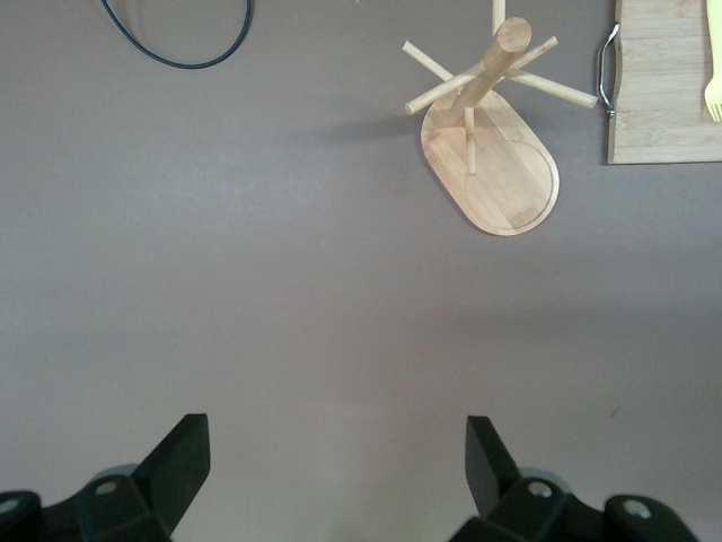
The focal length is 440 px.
the rack @ (496, 157) / pixel (381, 95) distance:
178 mm
pixel (457, 158) depth estimate:
593 mm
lens-to-pixel (360, 82) distance:
597 mm
the rack @ (496, 157) depth value:
591 mm
